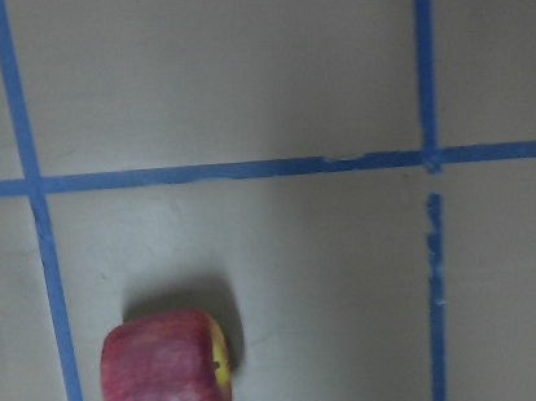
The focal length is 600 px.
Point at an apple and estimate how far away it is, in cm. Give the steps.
Position in the image: (163, 365)
Opposite edges: (101, 383), (229, 367)
Apparent size = sqrt((229 - 101)^2 + (383 - 367)^2) = 129 px
Real size ≈ 7.2 cm
Distance from the camera = focal length * real size / apparent size = 600 * 7.2 / 129 = 33.5 cm
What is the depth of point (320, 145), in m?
0.36
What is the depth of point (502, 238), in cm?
37.4
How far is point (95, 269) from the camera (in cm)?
37.4
